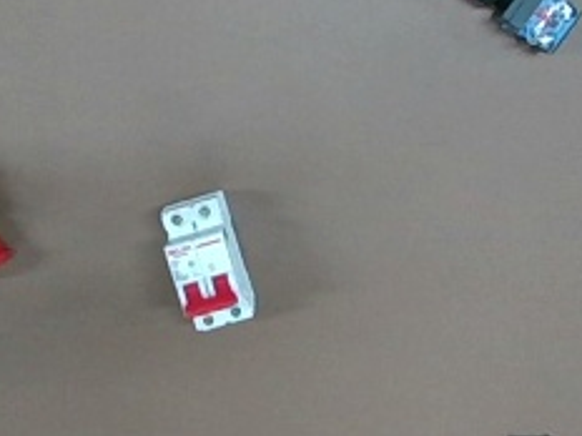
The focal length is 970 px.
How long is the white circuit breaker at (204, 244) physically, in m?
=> close to 0.077 metres
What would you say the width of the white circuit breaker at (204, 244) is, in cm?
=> The white circuit breaker at (204, 244): about 4.2 centimetres.
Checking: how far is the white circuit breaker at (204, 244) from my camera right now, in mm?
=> 564 millimetres or so.
